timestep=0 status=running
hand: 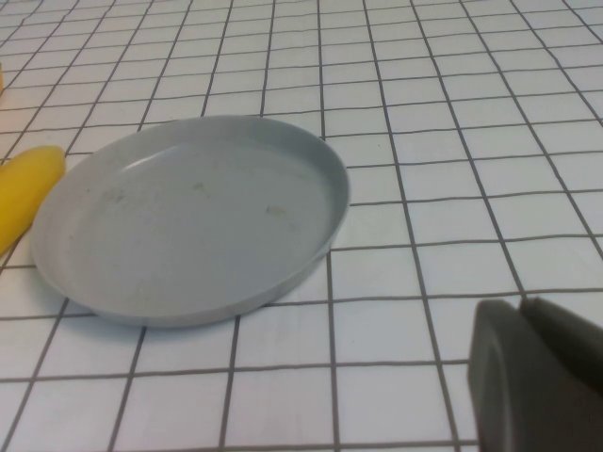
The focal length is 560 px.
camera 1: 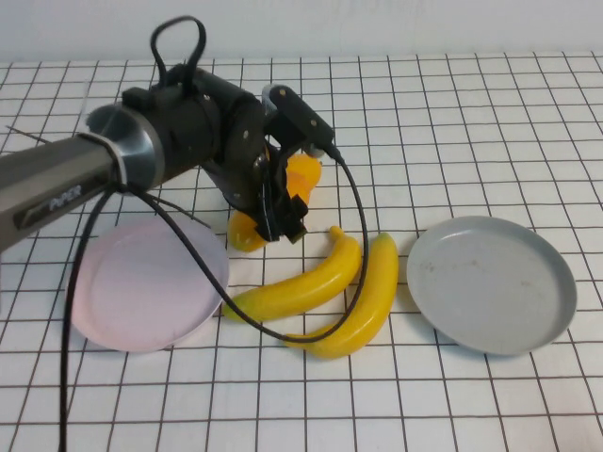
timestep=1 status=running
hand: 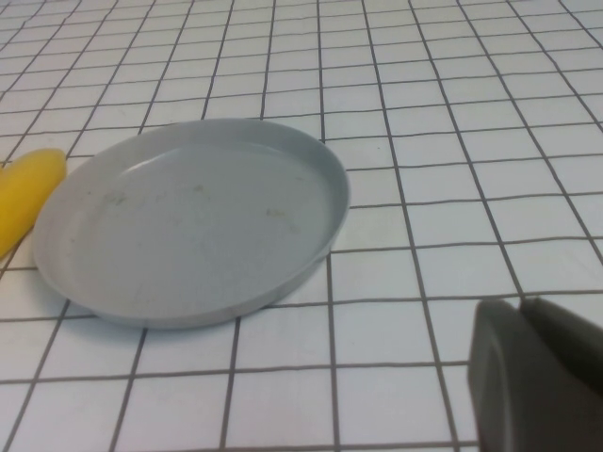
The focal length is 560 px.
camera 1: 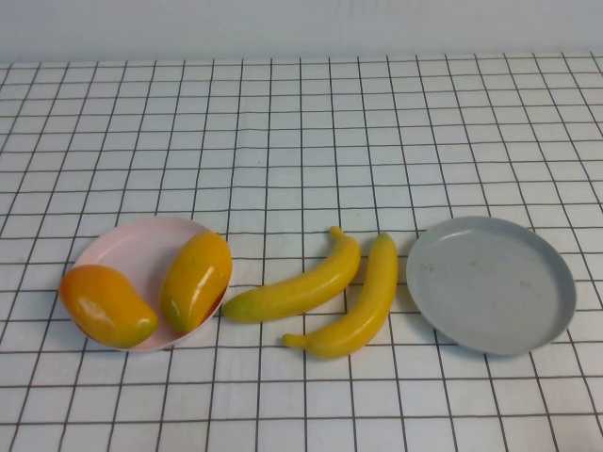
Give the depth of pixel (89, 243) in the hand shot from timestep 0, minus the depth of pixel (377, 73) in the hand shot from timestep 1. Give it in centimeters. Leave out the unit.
-13.7
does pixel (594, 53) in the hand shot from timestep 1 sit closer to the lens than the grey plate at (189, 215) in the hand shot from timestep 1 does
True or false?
false
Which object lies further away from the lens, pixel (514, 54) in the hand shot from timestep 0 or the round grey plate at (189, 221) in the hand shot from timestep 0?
pixel (514, 54) in the hand shot from timestep 0
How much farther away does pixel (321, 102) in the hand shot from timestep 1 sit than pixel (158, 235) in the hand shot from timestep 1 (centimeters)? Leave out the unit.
10.6
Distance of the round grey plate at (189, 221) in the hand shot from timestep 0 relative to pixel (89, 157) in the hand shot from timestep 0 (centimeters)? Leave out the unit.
8.8
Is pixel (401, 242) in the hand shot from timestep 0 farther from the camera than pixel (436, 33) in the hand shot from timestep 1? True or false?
false
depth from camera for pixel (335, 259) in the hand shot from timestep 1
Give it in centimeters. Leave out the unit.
30.8
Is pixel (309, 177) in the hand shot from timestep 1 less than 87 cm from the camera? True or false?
true
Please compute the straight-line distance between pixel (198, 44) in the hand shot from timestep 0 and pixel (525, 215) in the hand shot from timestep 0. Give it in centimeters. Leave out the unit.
35.0
